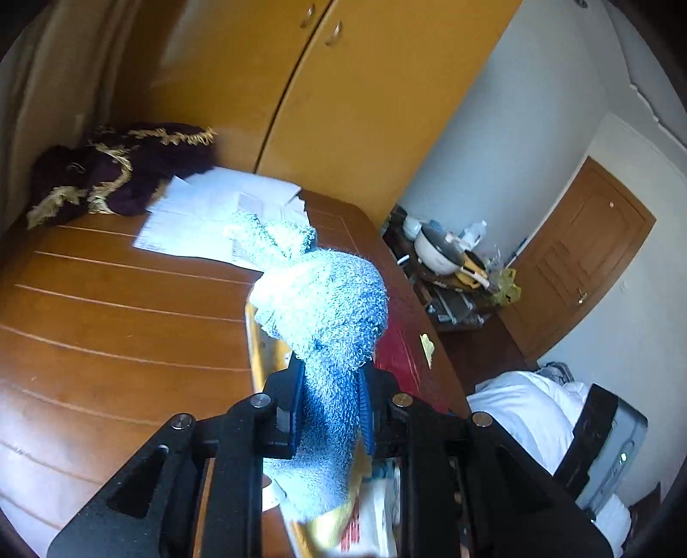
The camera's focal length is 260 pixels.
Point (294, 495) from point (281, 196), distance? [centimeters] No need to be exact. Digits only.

54

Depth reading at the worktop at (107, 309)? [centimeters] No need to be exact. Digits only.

21

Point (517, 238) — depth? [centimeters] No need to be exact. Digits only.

201

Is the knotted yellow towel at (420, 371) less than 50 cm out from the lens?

Not in frame

